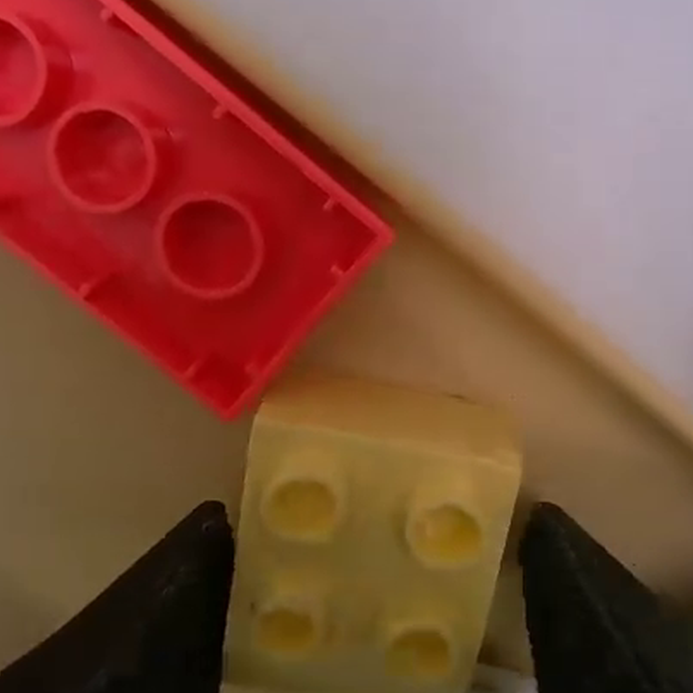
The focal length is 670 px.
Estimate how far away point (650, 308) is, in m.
0.096
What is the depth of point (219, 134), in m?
0.080
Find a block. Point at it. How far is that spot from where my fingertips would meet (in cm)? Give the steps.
Where the fingertips would meet: at (375, 540), depth: about 9.5 cm
Block: at (382, 487), depth: about 7.9 cm
Ahead = object depth - fingertip depth = 7.9 - 9.5 = -1.6 cm
Right of the fingertips: about 0.1 cm
Down from the fingertips: about -1.2 cm
Straight-line distance = sqrt(ahead^2 + right^2 + down^2) = sqrt((-1.6)^2 + 0.1^2 + (-1.2)^2) = 2.0 cm
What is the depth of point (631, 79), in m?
0.090
